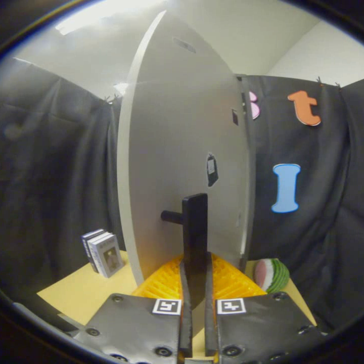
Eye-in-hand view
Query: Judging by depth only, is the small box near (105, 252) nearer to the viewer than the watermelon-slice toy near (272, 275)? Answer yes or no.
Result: No
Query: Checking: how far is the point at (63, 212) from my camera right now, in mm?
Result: Roughly 724 millimetres
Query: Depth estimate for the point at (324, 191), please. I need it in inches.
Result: Roughly 28.4 inches
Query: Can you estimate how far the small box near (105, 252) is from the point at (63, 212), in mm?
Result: Roughly 350 millimetres
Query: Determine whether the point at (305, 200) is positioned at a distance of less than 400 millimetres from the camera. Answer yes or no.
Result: No
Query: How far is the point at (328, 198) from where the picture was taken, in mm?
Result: Roughly 717 millimetres
